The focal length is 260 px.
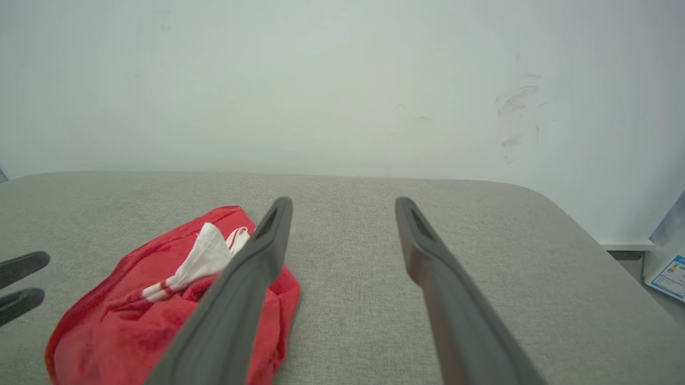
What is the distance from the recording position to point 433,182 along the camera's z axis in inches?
18.69

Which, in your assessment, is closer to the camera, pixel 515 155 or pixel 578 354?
pixel 578 354

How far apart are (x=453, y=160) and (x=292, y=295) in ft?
1.698

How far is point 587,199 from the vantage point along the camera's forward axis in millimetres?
645

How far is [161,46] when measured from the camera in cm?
53.5

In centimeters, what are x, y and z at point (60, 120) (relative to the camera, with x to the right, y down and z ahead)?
(-72.2, -17.7, 63.4)

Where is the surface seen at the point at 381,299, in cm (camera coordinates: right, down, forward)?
(3.9, 10.8, 25.4)

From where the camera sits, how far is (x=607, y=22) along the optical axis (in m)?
0.462

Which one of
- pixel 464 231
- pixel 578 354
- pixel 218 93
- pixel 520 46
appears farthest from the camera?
pixel 218 93

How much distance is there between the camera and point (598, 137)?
568mm

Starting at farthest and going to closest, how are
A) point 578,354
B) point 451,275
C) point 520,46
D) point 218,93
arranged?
point 218,93
point 520,46
point 578,354
point 451,275

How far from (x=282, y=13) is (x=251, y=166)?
346 millimetres

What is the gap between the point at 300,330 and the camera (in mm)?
228

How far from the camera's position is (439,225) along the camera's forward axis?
354 mm

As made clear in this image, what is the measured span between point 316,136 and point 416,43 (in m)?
0.282

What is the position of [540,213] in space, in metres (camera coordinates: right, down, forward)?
(0.305, 0.037, 0.392)

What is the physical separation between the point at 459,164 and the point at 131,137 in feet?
2.685

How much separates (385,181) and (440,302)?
41.2 cm

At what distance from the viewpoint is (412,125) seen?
1.923 ft

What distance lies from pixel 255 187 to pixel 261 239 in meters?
0.375

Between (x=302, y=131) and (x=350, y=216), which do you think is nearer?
(x=350, y=216)

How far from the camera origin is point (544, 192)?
0.643 m
